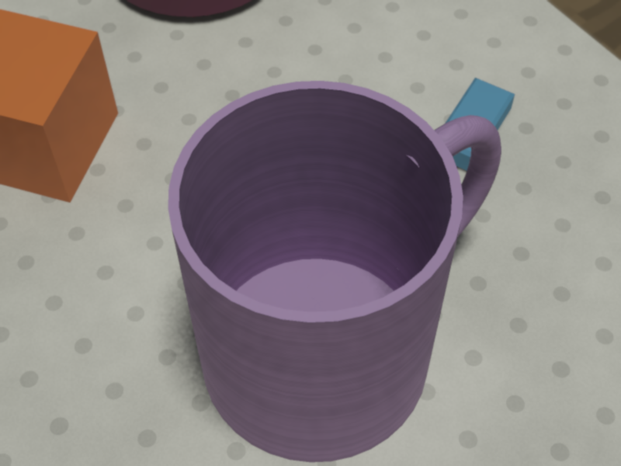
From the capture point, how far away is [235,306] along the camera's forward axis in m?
0.259

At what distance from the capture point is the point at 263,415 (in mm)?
312

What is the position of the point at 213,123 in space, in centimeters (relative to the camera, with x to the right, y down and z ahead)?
(-2.8, -3.1, 28.9)

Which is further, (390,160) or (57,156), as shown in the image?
(57,156)

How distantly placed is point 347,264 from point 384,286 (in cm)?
1.7

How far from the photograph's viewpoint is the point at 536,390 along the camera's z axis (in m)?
0.352

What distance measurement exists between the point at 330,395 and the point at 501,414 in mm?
83

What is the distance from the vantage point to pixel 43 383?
354 mm

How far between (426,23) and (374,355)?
21.6cm

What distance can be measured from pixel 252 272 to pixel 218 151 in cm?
8.1

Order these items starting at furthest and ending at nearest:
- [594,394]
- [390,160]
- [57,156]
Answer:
[57,156]
[594,394]
[390,160]

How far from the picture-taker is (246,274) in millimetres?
367

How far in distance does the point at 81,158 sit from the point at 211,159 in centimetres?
11.5

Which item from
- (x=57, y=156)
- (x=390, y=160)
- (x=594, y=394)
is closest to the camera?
(x=390, y=160)

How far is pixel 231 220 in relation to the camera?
33.3cm

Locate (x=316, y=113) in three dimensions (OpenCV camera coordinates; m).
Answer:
(0.002, -0.037, 0.306)

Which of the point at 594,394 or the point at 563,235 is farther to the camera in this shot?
the point at 563,235

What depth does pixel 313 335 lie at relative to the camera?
0.852ft

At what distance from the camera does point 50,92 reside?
364 mm

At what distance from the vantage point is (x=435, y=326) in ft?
1.007

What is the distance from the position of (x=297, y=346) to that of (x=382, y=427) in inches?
3.01

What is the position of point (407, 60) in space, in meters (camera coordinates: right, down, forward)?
(0.042, -0.075, 0.437)
